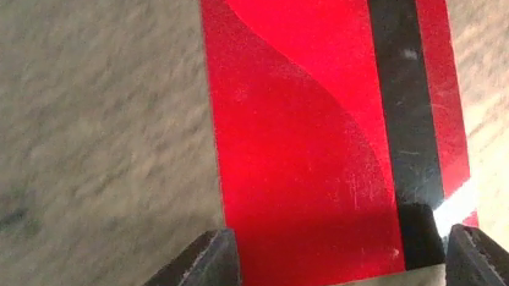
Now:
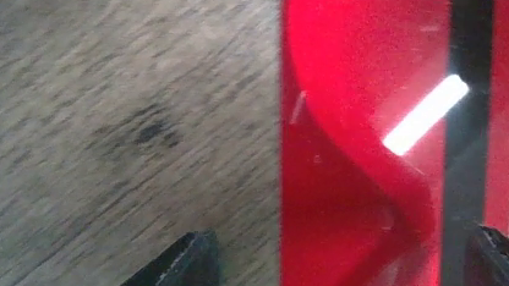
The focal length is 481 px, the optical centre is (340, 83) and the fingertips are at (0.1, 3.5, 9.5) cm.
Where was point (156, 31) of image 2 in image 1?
[34, 120]
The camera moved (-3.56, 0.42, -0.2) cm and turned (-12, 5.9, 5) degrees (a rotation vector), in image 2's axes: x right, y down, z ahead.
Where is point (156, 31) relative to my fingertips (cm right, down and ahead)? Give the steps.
Same point in image 1: (34, 120)
Lens distortion: small
Corrected for the turn = (34, 120) rotated by (12, -5.9, -5) degrees = (-40, 49)
Parallax in x = -40 - 156 = -196 px
Pixels from centre = -40 - 340 = -380 px
Depth = (focal length × move right - pixels from centre × move ahead) / parallax = (481 × (-3.56) - (-380) × (-0.2)) / (-196) = (-1712.36 - 76) / (-196) = -1788.36 / (-196) = 9.1 cm
Right of the camera = (x - centre x) × depth / focal length = (156 - 340) × 9.1 / 481 = -3.5 cm
Down from the camera = (y - centre y) × depth / focal length = (31 - 83) × 9.1 / 481 = -1.0 cm
From the fingertips = (right, down, depth) - fingertips = (-3.5, -1.0, 9.1) - (0.1, 3.5, 9.5) = (-3.6, -4.5, -0.4) cm
Would the fingertips close on that exact spot? no
